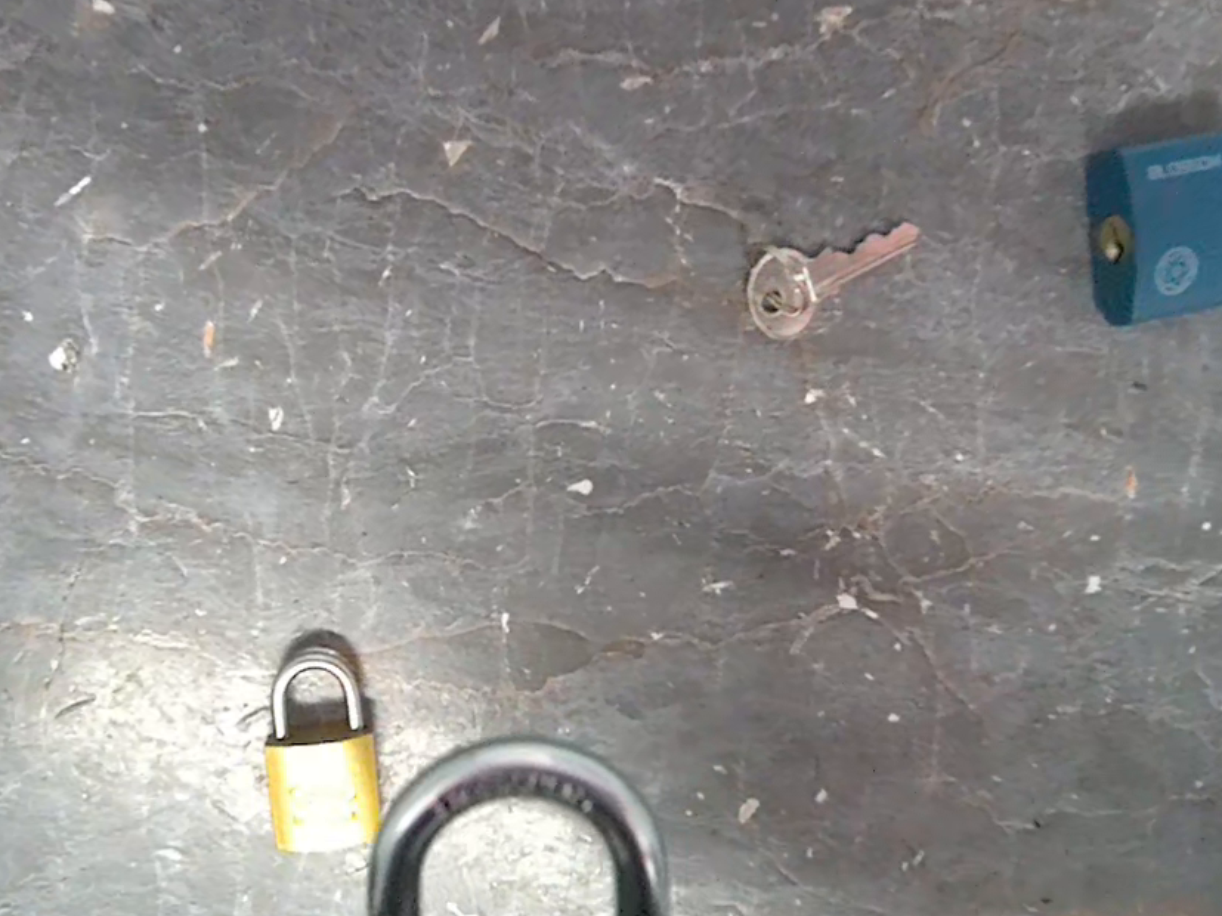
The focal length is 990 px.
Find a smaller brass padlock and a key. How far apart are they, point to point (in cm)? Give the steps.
Smaller brass padlock: at (322, 763), depth ≈ 22.4 cm
Key: at (795, 277), depth ≈ 22.6 cm
Offset across the image ≈ 14.9 cm
Depth offset = 22.6 − 22.4 = 0.2 cm
Total distance = √(offset across the image² + depth offset²) = √(14.9² + 0.2²) = 14.9 cm
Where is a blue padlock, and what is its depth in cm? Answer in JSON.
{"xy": [1179, 203], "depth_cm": 22.0}
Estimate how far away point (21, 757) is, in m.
0.23
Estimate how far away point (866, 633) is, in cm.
24.4
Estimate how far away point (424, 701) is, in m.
0.23
